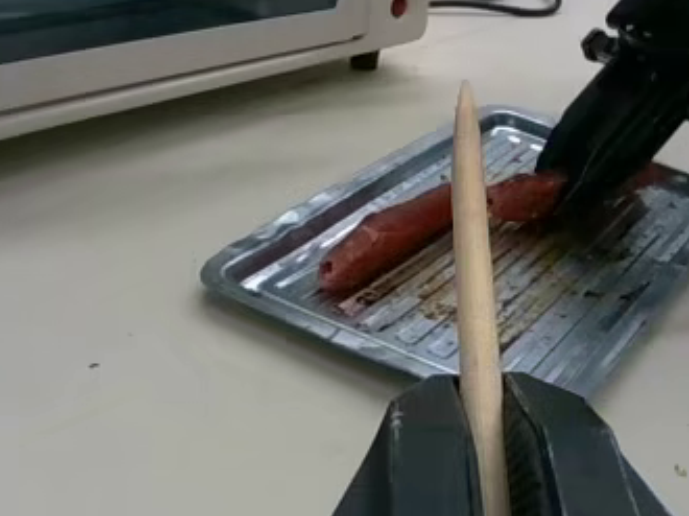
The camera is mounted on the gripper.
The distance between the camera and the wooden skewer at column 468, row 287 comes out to 11.1cm.
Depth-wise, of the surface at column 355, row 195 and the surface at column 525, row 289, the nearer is the surface at column 525, row 289.
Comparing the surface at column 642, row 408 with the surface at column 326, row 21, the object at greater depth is the surface at column 326, row 21.
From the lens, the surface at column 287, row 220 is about 32.8cm away.
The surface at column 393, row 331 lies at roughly 27.3cm from the camera.
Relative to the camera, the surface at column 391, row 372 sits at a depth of 25.6cm.
